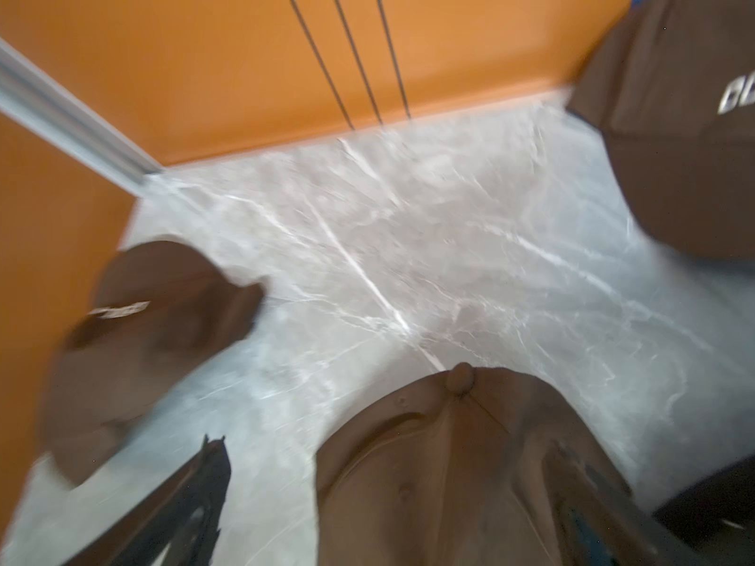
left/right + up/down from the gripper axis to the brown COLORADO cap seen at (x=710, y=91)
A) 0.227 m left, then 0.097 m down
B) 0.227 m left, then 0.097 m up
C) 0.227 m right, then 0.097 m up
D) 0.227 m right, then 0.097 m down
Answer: C
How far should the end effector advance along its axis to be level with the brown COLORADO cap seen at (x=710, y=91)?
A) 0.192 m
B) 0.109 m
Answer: A
